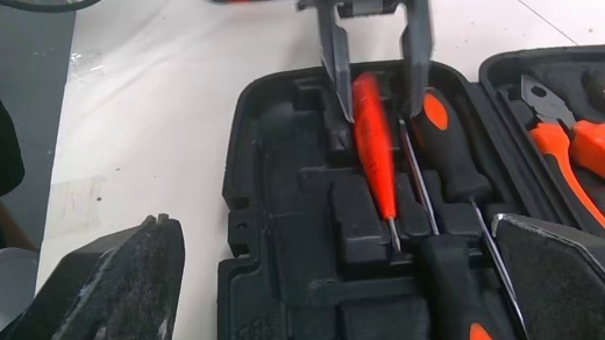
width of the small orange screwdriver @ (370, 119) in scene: 1.6cm
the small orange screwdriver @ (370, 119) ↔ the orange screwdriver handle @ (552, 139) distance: 9.7cm
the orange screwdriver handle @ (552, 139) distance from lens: 24.1cm
